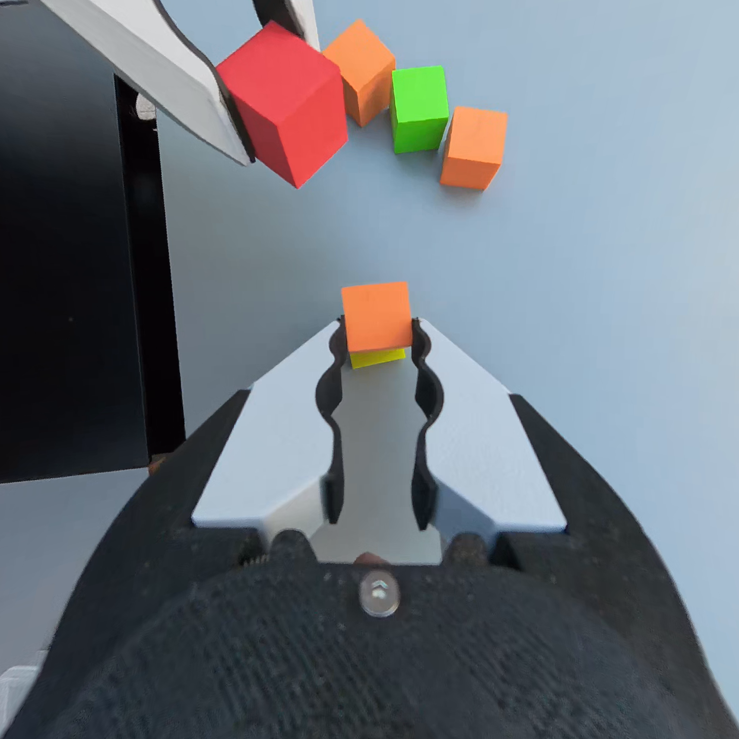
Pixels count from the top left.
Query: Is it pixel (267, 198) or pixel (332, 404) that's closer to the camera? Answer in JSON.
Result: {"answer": "pixel (332, 404)"}
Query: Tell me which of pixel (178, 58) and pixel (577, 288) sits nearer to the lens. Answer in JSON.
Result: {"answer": "pixel (178, 58)"}
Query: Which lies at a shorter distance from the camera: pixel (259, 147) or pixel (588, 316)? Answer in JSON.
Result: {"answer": "pixel (259, 147)"}
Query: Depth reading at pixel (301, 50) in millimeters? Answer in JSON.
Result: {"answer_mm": 91}
